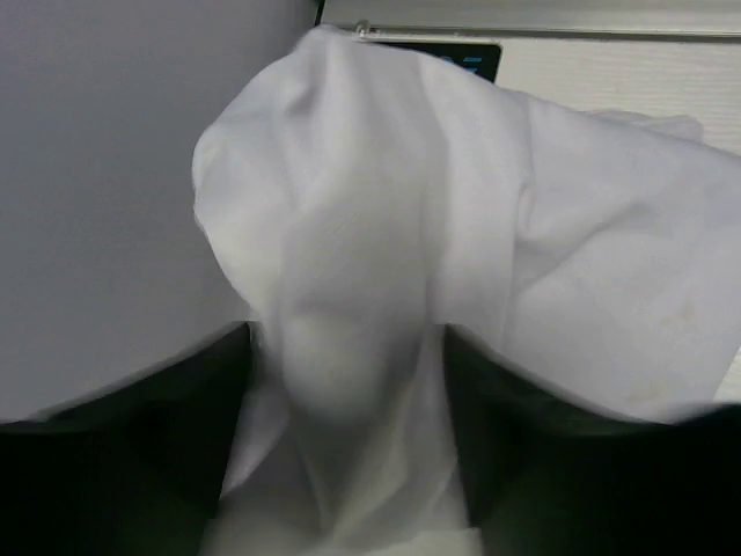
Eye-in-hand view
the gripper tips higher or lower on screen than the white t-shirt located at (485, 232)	lower
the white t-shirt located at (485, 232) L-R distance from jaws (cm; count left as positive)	-4.9
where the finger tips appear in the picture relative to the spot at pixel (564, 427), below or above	above
